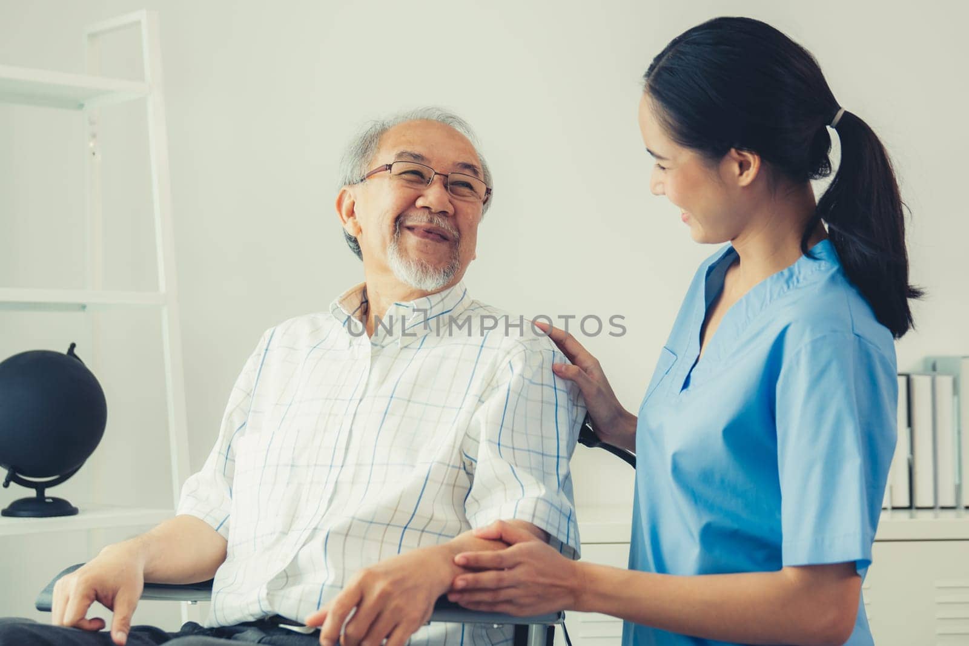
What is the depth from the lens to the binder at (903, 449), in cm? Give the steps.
Edges: (907, 375), (893, 508)
True size across the view: about 33.5 cm
Apparent size = sqrt((907 - 893)^2 + (508 - 375)^2) = 134 px
Focal length: about 920 px
Depth = focal length * true size / apparent size = 920 * 33.5 / 134 = 230.0 cm
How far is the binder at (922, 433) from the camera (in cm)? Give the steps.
Edges: (921, 374), (924, 508)
True size across the view: about 33.0 cm
Apparent size = sqrt((924 - 921)^2 + (508 - 374)^2) = 134 px
Depth = focal length * true size / apparent size = 920 * 33.0 / 134 = 226.6 cm
